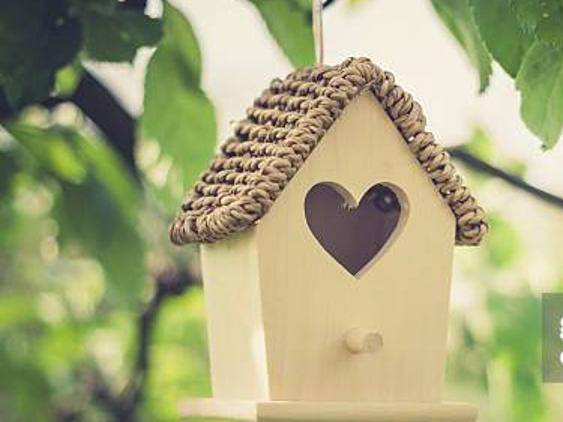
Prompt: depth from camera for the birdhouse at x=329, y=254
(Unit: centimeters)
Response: approx. 98.5 cm

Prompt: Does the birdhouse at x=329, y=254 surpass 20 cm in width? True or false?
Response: false

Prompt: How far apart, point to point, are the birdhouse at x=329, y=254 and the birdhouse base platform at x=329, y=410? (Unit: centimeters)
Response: approx. 11.1 cm

